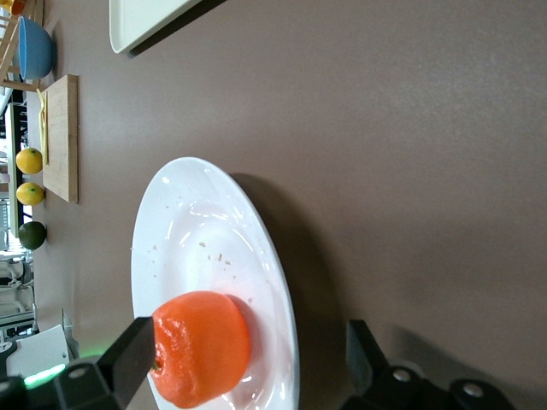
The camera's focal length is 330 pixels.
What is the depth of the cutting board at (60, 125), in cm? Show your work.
Physical size ≈ 23.9 cm
Edges: (60, 79), (60, 196)
Size in the image = 196 - 79 = 117 px
Depth = focal length × physical size / size in the image = 330 × 23.9 / 117 = 67.4 cm
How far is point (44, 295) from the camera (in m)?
1.061
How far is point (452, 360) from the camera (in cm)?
13.8
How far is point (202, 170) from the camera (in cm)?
22.1
